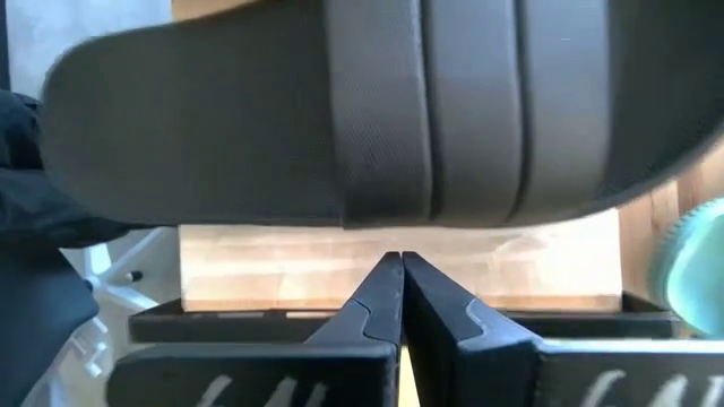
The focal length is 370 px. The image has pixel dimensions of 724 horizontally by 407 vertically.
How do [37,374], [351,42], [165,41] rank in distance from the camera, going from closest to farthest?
[351,42], [165,41], [37,374]

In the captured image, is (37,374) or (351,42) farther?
(37,374)

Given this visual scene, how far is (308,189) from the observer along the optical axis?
132 mm

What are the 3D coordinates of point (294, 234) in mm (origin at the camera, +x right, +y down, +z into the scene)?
(-34, 14, 167)

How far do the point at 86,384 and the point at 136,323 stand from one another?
106.2 centimetres

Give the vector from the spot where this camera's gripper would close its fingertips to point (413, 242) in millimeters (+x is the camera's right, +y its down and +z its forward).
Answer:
(8, -2, 48)

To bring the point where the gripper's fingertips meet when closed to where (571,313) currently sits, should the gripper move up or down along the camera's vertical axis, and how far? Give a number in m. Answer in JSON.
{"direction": "down", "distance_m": 0.021}

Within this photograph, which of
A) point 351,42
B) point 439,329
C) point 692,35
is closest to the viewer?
point 439,329

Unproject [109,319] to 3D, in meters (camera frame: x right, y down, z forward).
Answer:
(-0.795, 0.352, 1.110)

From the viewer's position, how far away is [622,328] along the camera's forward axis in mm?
120

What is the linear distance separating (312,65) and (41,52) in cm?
145.1

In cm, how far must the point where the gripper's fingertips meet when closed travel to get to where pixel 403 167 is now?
3.1

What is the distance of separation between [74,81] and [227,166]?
7.7 cm

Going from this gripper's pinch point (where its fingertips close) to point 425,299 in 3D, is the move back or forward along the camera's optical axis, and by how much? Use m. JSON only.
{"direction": "back", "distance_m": 0.034}

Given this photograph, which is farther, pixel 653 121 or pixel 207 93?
pixel 207 93

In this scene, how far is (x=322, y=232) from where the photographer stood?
0.540ft

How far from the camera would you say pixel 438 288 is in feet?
0.260

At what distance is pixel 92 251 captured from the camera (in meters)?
1.109

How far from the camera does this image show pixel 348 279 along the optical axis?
16.2cm

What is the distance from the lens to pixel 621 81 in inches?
4.74

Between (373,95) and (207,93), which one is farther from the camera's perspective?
(207,93)

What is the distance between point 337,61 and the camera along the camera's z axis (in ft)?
0.294

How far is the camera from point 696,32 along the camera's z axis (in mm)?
112

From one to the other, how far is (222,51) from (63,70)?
7.1cm

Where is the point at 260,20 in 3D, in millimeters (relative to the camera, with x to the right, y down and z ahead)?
(-40, -67, 133)

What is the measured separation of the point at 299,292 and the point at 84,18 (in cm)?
136.6

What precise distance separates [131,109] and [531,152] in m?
0.147
